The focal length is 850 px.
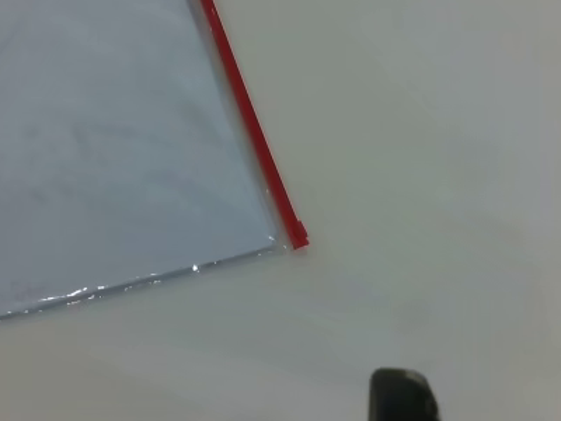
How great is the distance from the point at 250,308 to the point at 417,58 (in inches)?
9.16

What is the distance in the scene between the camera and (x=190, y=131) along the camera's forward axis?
1.867ft

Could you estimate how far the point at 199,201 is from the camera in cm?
54.2

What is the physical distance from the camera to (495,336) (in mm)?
510

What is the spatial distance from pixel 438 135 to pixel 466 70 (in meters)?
0.063

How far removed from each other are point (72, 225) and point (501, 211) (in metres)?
0.272

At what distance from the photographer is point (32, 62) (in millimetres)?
590

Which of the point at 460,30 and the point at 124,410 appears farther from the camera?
the point at 460,30

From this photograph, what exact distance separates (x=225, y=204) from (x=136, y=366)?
0.392ft

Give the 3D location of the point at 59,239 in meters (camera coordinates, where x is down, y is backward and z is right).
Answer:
(0.018, -0.520, -0.136)

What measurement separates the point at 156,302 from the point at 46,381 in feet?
0.248

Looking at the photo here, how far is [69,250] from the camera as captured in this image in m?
0.517

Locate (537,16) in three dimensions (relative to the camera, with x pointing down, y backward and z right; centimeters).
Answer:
(-14.5, -64.7, 19.2)

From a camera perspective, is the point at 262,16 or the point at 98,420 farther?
the point at 262,16

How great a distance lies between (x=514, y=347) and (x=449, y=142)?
0.147 metres

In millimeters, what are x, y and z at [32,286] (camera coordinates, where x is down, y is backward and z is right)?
(45, -503, -147)

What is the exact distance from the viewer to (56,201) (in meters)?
0.534

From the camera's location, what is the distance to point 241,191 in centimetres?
54.8

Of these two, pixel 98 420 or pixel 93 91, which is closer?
pixel 98 420

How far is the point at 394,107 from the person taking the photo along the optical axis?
0.593 m

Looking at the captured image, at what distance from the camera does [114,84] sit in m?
0.585
